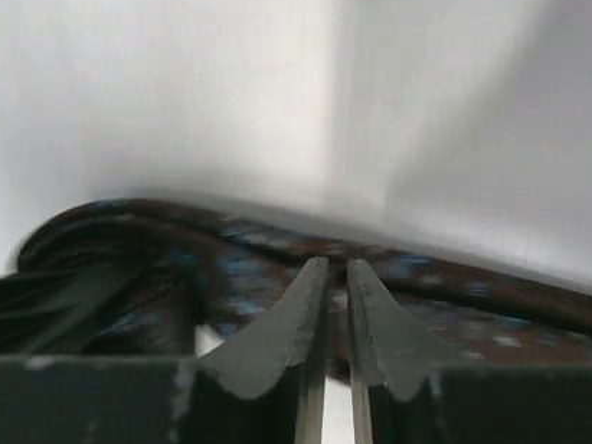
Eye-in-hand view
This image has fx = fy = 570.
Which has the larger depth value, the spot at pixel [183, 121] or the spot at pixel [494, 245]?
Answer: The spot at pixel [183, 121]
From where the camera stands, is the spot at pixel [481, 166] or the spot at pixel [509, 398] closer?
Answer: The spot at pixel [509, 398]
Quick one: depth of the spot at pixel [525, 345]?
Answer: 6.5 inches
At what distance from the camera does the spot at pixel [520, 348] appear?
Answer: 6.6 inches
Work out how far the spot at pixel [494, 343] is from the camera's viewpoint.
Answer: 6.7 inches
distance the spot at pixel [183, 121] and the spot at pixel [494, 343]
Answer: 5.4 inches
